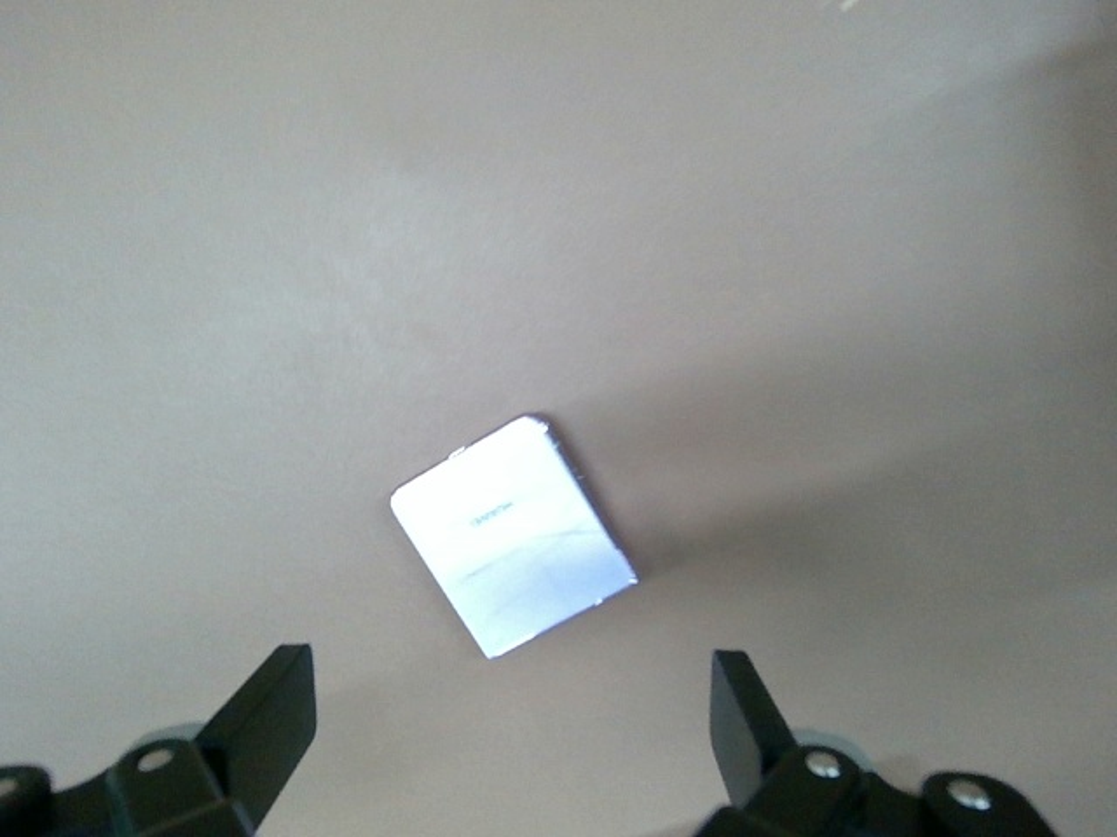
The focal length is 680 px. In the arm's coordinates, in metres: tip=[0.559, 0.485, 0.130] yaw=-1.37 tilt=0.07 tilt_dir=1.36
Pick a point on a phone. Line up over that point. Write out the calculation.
Phone: pixel (512, 536)
Going straight down, the gripper lands at: (553, 538)
Error right in the image ≈ -0.017 m
Error up in the image ≈ 0.001 m
Image right, in the arm's axes = (cos(yaw), sin(yaw)) = (cos(-1.37), sin(-1.37)) = (0.199, -0.980)
Image up, in the arm's axes = (-sin(yaw), cos(yaw)) = (0.980, 0.199)
Move = error right × image right + error up × image up = -0.017 × (0.199, -0.980) + 0.001 × (0.980, 0.199) = (-0.002, 0.017) m
Target = tip + move = (0.559, 0.485) + (-0.002, 0.017) = (0.557, 0.502) m
Length of the move = √((-0.002)² + 0.017²) = 0.017 m
Lined up already (within 0.02 m)? 0.017 < 0.02, so yes
